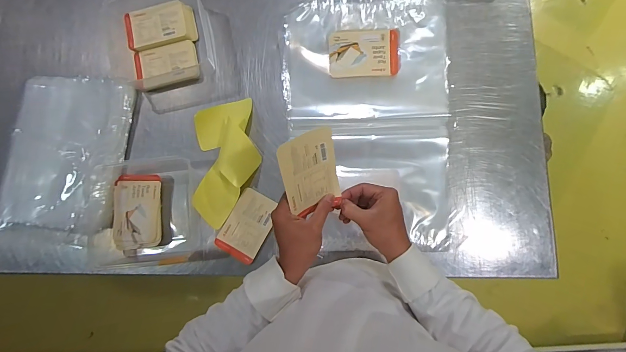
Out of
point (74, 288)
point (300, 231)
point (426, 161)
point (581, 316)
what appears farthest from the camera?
point (74, 288)

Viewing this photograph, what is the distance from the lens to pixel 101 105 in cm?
63.3

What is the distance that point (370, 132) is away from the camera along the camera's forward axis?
59.9 centimetres

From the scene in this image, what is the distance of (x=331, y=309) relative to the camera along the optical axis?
0.366 meters

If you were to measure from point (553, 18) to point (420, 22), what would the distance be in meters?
1.490

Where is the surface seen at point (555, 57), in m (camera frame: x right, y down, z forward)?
(1.245, -0.606, 1.576)

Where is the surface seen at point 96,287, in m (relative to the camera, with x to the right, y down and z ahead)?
(-1.039, 0.534, 1.478)

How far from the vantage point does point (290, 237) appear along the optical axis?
0.420m

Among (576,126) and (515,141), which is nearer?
(515,141)

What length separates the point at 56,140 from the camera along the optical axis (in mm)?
624

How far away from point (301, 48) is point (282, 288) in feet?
1.437

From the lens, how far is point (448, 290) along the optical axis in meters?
0.404

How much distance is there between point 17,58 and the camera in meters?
0.678

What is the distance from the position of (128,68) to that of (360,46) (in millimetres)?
481

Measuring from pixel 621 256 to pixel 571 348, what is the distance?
0.455 m

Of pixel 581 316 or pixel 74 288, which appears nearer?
pixel 581 316

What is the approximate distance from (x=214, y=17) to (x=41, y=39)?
1.304ft

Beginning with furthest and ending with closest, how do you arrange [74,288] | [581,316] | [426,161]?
[74,288] > [581,316] > [426,161]

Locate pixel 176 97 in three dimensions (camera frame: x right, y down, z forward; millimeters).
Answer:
(-289, -167, 652)

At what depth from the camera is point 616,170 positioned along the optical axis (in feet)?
4.492

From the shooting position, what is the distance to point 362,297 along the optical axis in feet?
1.309

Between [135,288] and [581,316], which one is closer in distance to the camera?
[581,316]

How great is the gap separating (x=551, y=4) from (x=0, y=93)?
2.198 meters
